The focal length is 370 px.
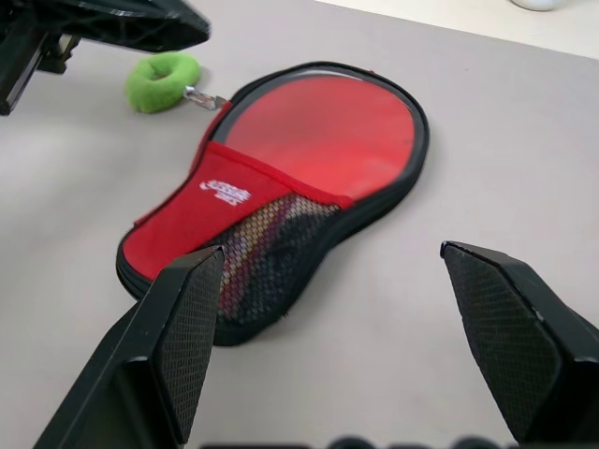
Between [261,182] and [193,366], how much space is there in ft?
0.630

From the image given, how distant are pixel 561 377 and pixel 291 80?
0.326 meters

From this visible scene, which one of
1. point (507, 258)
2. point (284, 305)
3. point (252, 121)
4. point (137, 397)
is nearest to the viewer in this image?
point (137, 397)

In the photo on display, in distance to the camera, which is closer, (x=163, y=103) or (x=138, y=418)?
(x=138, y=418)

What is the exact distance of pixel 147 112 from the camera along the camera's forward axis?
0.332 meters

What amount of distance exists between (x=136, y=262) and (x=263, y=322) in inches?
3.45

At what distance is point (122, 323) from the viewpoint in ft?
0.215

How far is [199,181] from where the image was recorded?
0.263 metres

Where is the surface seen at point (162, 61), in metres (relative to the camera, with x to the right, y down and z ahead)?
(-0.128, -0.159, 0.356)

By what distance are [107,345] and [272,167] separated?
215 millimetres

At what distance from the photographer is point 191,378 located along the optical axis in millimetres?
75

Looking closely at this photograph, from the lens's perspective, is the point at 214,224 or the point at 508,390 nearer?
the point at 508,390

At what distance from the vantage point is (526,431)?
0.223ft

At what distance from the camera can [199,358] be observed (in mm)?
81

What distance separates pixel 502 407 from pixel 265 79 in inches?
12.81

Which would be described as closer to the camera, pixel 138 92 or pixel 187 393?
pixel 187 393

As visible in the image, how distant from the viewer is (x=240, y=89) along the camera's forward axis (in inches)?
13.20

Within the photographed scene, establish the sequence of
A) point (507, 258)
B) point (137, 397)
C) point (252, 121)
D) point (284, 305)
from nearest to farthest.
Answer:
point (137, 397), point (507, 258), point (284, 305), point (252, 121)

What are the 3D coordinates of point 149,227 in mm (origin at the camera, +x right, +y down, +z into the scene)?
(-95, 2, 242)

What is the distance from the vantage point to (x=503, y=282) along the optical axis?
0.074m

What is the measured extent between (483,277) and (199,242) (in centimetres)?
18.1

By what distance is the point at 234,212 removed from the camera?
243mm

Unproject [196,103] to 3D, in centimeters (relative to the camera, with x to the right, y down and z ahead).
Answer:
(-9.1, -11.3, 34.2)
